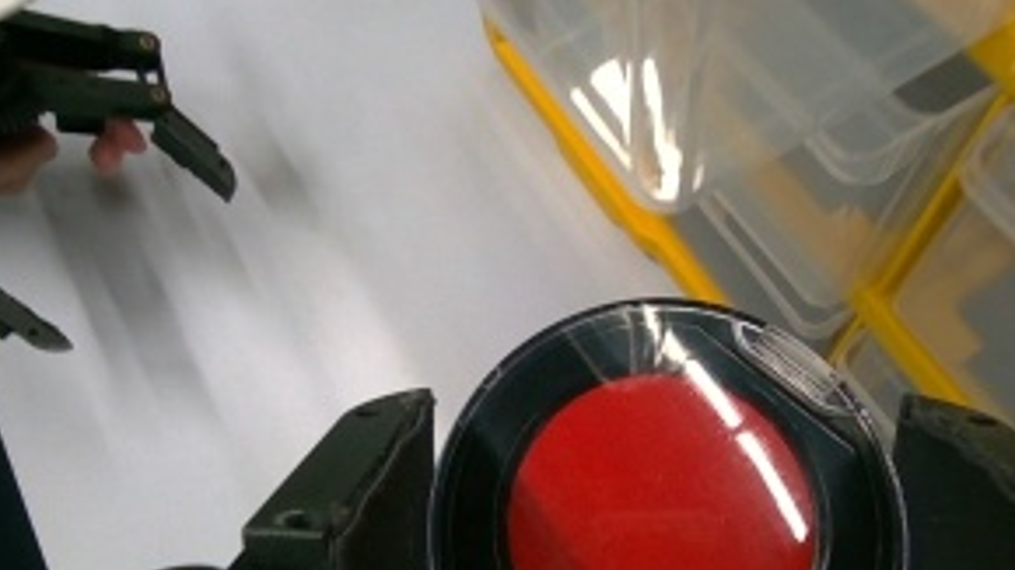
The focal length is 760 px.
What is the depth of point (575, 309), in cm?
35.8
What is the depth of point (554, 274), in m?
0.37
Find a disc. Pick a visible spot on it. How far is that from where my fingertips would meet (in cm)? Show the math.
Where the fingertips would meet: at (646, 443), depth ≈ 11.2 cm
Disc: at (663, 533), depth ≈ 8.1 cm
Forward = object depth - fingertip depth = 8.1 - 11.2 = -3.1 cm
Right of the fingertips ≈ -0.1 cm
Down from the fingertips ≈ 0.7 cm
Distance = sqrt(forward^2 + right^2 + down^2) = sqrt((-3.1)^2 + (-0.1)^2 + 0.7^2) = 3.2 cm
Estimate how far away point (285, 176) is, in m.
0.39
